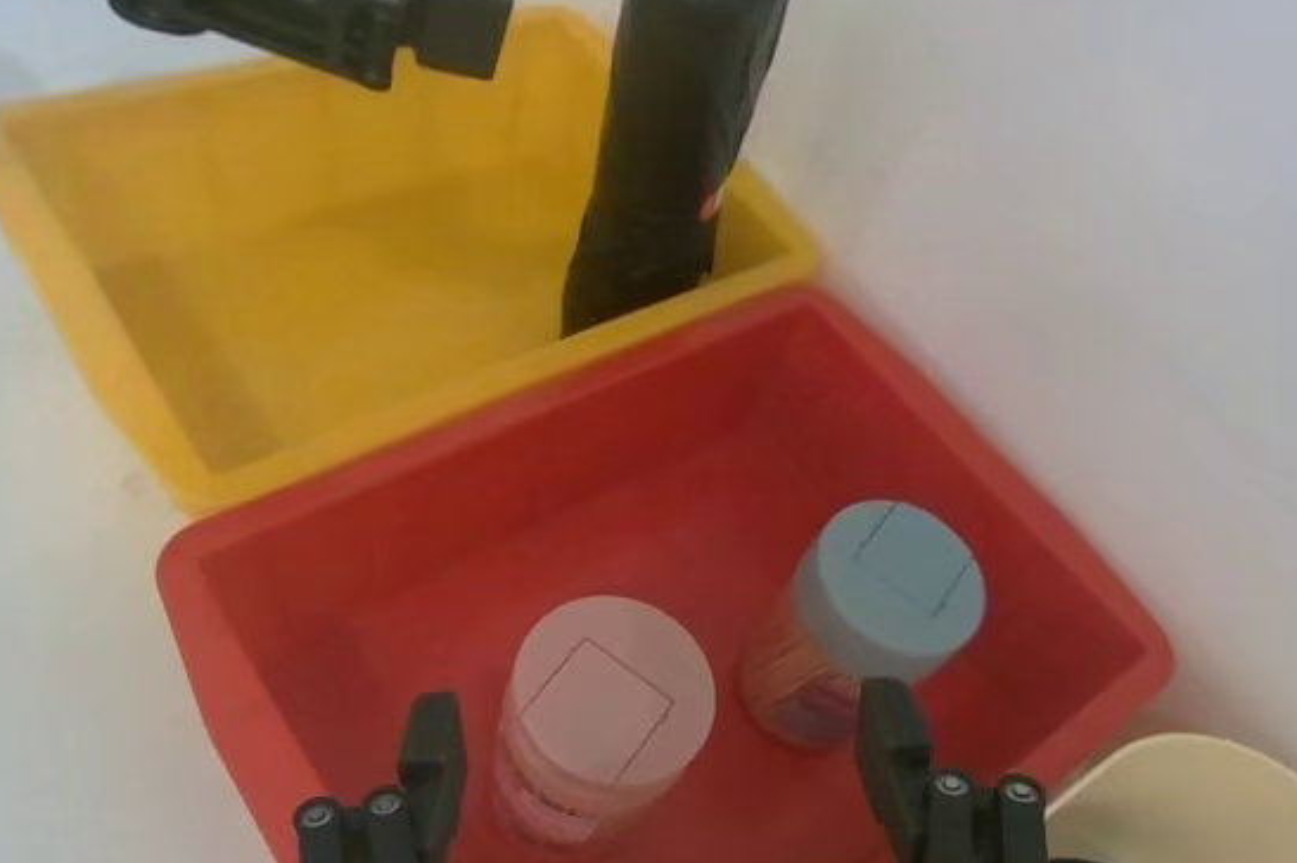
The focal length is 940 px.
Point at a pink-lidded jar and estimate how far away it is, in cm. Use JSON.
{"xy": [601, 695], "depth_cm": 21.9}
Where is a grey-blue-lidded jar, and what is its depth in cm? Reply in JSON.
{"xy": [885, 577], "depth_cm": 25.2}
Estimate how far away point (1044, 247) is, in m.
0.279
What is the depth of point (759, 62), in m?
0.265
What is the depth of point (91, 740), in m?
0.272
